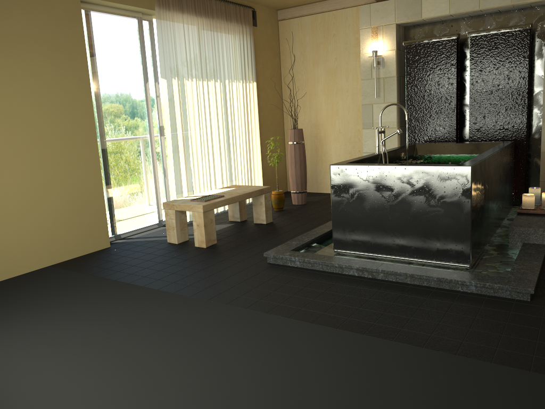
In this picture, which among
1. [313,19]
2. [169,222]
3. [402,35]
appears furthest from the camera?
[313,19]

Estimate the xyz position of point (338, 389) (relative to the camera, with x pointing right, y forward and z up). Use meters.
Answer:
(0.28, 2.01, -0.82)

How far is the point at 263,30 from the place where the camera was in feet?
21.5

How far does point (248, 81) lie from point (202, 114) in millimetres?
1055

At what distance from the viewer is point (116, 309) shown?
3037 millimetres

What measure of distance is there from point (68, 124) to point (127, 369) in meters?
2.64

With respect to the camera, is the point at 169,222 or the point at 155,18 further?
the point at 155,18

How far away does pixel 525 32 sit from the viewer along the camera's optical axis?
493cm

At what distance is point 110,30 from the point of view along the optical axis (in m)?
4.70

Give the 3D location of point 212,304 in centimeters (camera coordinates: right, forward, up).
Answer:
(-39, 301, -69)

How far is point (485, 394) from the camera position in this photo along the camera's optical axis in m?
1.92

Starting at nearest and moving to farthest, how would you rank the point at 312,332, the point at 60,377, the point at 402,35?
the point at 60,377 → the point at 312,332 → the point at 402,35

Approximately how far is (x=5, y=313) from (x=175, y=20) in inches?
136

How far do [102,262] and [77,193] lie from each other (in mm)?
692

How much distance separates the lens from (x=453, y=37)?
531 centimetres

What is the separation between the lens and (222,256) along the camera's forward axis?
4.05 m

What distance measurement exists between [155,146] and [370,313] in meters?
3.35

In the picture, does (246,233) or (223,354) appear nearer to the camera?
(223,354)

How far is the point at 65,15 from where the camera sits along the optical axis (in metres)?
4.11

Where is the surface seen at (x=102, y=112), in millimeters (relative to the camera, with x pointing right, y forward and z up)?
(-1674, 4661, 836)

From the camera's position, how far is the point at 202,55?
550cm

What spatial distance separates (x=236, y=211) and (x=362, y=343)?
312 cm

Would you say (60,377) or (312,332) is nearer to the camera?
(60,377)
